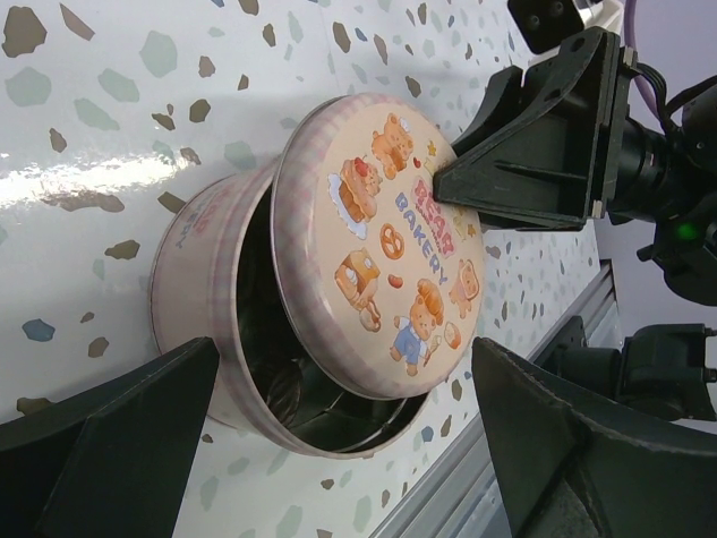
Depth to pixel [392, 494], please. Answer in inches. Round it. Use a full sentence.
Pixel [392, 494] is at a depth of 12 in.
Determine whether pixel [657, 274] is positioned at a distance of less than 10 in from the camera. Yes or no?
no
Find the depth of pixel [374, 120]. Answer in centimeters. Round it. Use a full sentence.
Pixel [374, 120] has a depth from the camera of 18 cm.
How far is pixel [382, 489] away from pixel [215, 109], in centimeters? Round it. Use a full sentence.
In the real scene, pixel [382, 489] and pixel [215, 109] are separated by 25 cm, point to point.
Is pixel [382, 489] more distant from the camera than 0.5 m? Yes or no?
no
